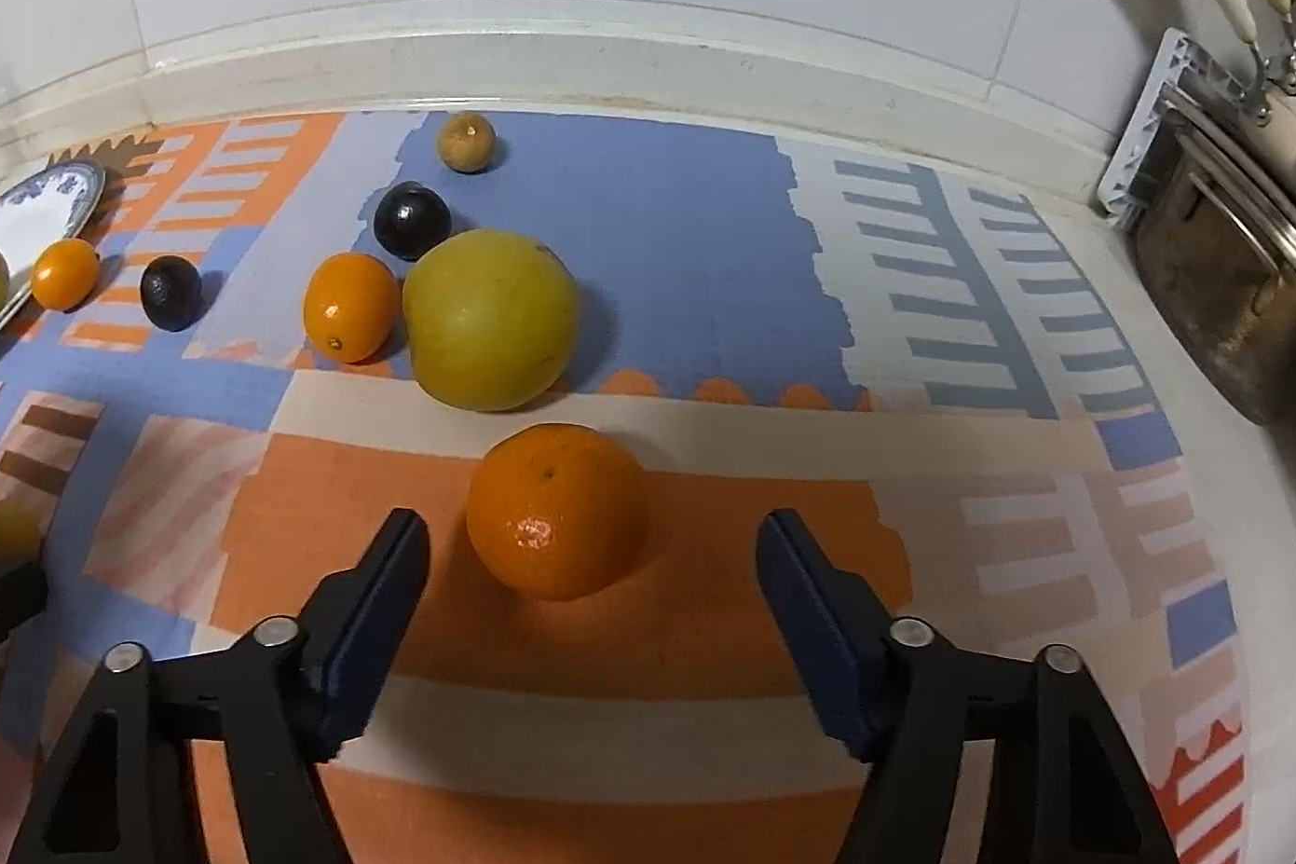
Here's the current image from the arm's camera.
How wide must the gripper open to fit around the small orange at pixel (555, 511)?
I'd say 3.8 centimeters.
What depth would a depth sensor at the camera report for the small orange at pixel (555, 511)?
Approximately 11.1 centimeters.
